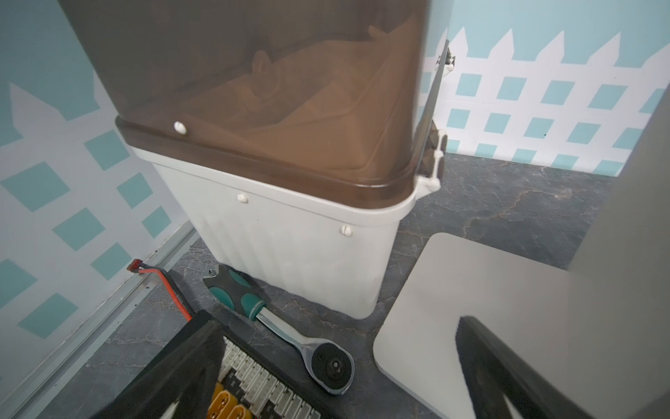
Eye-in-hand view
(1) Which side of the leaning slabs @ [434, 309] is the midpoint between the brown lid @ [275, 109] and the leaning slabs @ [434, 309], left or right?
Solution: Left.
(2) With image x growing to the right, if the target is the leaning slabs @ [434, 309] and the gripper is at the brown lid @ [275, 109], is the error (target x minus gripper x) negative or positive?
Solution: Positive.
